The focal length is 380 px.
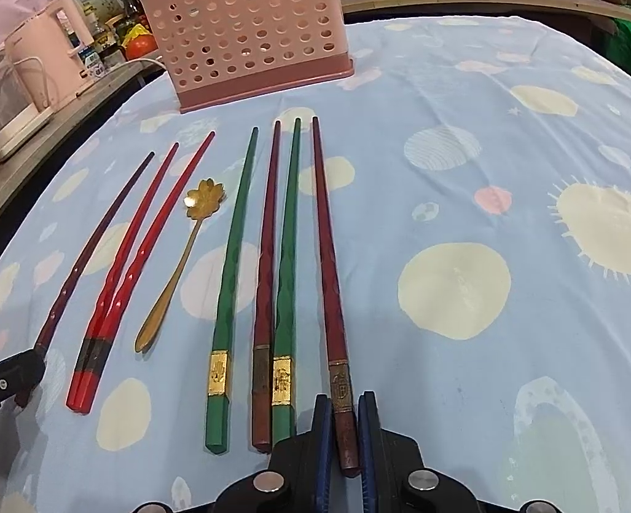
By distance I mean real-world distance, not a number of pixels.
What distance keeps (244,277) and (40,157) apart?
0.461 metres

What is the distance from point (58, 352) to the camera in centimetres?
18.1

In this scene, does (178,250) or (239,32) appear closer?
(178,250)

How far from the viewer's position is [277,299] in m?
0.160

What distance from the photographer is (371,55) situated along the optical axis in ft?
1.206

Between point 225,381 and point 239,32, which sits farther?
point 239,32

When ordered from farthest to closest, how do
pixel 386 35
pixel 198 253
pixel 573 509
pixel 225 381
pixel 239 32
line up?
pixel 386 35 > pixel 239 32 > pixel 198 253 > pixel 225 381 > pixel 573 509

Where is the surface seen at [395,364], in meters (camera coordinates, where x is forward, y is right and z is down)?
(0.129, 0.028, 0.038)

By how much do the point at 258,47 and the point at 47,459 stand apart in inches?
14.09

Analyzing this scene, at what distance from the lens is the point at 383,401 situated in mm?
120

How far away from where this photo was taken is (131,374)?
15.6cm

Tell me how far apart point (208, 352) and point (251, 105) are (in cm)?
25.3

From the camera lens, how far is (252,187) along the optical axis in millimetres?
230

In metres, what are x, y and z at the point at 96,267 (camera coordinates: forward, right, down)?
(0.225, -0.146, 0.002)

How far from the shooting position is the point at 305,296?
0.161 m

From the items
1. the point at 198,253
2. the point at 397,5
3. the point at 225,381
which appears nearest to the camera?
the point at 225,381

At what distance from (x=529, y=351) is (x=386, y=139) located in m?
0.159

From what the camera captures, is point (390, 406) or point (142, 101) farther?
point (142, 101)

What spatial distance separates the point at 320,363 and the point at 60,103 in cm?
85.1

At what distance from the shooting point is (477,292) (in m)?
0.140

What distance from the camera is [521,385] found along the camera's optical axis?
0.361 ft

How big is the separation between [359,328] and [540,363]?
7.0 centimetres

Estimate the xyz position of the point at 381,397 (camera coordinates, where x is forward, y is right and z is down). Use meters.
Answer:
(0.122, 0.022, 0.047)
